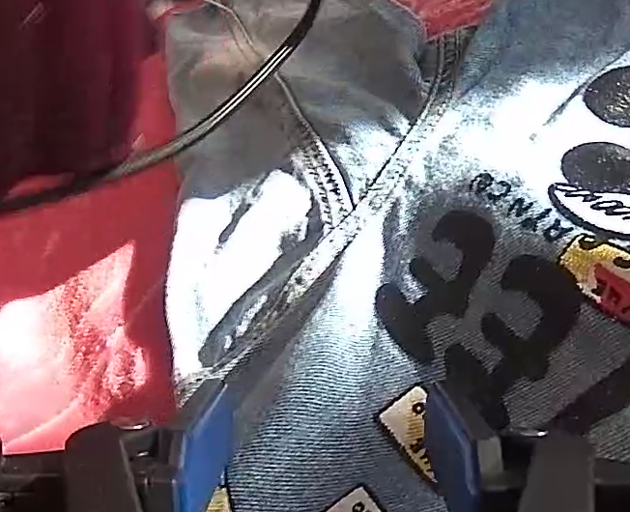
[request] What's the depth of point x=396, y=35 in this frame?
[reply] approximately 296 millimetres
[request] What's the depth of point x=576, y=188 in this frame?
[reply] approximately 186 millimetres
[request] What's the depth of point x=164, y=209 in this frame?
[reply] approximately 310 millimetres
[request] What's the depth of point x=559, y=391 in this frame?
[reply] approximately 149 millimetres
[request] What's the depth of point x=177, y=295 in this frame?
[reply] approximately 252 millimetres
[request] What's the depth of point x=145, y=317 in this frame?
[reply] approximately 263 millimetres
